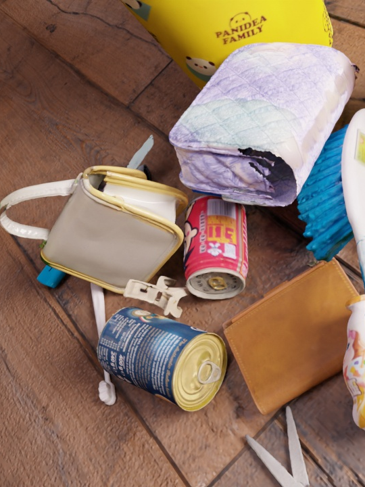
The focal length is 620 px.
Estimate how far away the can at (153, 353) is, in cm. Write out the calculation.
Edge pixels: (104, 325), (222, 382)
Physical span parallel to the image plane ≈ 12.9 cm
Span in the image = √((222 − 104)² + (382 − 325)²) = 131 px
Distance = focal length × physical span / span in the image = 620 × 12.9 / 131 = 61.1 cm
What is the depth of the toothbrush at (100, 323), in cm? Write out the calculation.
Edge pixels: (93, 284), (108, 405)
Physical span parallel to the image plane ≈ 14.0 cm
Span in the image = √((108 − 93)² + (405 − 284)²) = 122 px
Distance = focal length × physical span / span in the image = 620 × 14.0 / 122 = 71.1 cm
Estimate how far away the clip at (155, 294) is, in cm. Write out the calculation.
Edge pixels: (125, 286), (182, 310)
Physical span parallel to the image plane ≈ 6.2 cm
Span in the image = √((182 − 125)² + (310 − 286)²) = 62 px
Distance = focal length × physical span / span in the image = 620 × 6.2 / 62 = 62.0 cm
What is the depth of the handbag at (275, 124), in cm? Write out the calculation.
Edge pixels: (307, 44), (224, 199)
Physical span parallel to the image plane ≈ 17.4 cm
Span in the image = √((307 − 224)² + (199 − 44)²) = 176 px
Distance = focal length × physical span / span in the image = 620 × 17.4 / 176 = 61.3 cm
